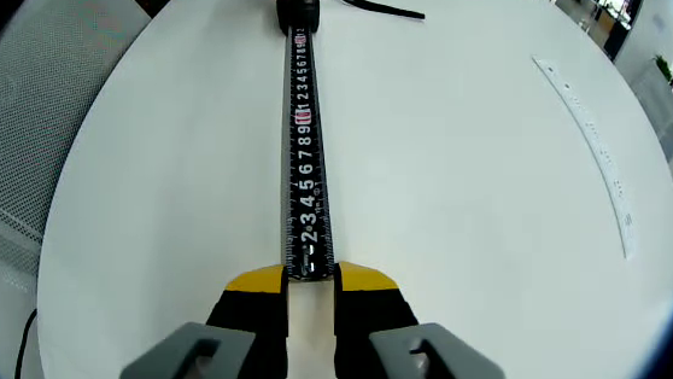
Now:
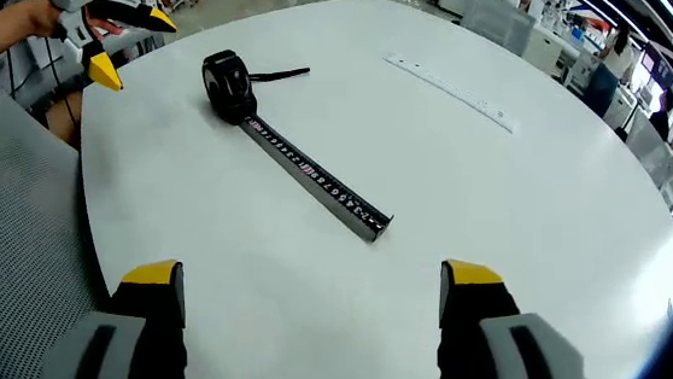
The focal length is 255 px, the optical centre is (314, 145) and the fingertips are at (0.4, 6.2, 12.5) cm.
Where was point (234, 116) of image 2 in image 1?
[284, 21]
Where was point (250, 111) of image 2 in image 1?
[308, 24]
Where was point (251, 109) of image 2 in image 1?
[311, 21]
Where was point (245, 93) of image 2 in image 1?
out of view
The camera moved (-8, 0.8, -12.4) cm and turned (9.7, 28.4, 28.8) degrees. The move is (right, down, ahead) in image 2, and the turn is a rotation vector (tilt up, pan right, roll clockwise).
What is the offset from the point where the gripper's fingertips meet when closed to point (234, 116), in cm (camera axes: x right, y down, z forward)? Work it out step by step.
In image 1: (284, 21)
Lens distortion: small
With the camera's turn undone = (284, 21) rotated by (-9.7, -28.4, -28.8) degrees = (84, 115)
Shift in x = 84 - 234 = -150 px
Pixels from centre = 84 - 314 = -230 px
Depth = (focal length × move right - pixels from centre × move ahead) / shift = (255 × (-8) - (-230) × (-12.4)) / (-150) = (-2040 - 2852) / (-150) = -4892 / (-150) = 32.6 cm
Right of the camera ≈ -10.6 cm
Down from the camera ≈ -3.9 cm
Offset = (right, down, depth) - fingertips = (-10.6, -3.9, 32.6) - (0.4, 6.2, 12.5) = (-11.0, -10.1, 20.1) cm
Between the fingers? no
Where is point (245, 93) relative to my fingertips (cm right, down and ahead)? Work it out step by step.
In image 1: out of view, so can't triangulate
Estimated depth ≈ 31.2 cm
Right of the camera ≈ -8.7 cm
Down from the camera ≈ -6.6 cm
Offset = (right, down, depth) - fingertips = (-8.7, -6.6, 31.2) - (0.4, 6.2, 12.5) = (-9.1, -12.8, 18.7) cm
Between the fingers? no
